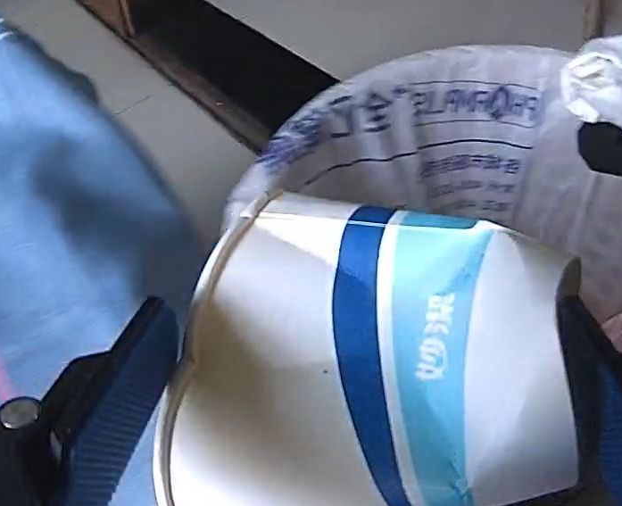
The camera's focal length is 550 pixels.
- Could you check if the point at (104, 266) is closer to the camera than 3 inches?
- Nope.
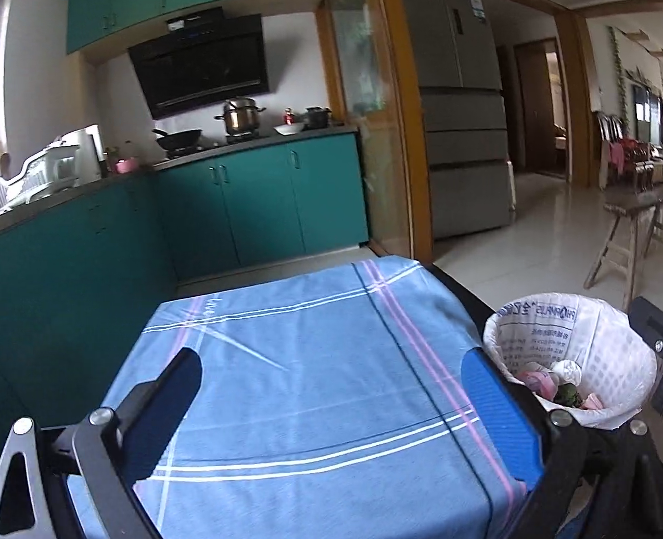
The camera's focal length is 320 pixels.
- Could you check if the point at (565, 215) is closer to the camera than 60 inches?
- Nope.
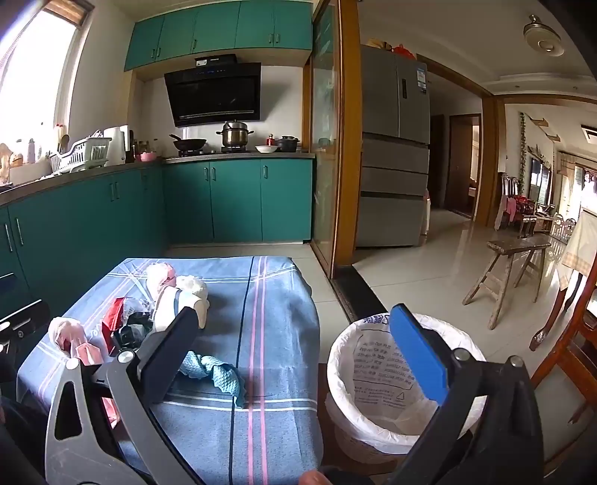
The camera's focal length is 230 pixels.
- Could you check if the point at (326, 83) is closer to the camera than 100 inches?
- Yep.
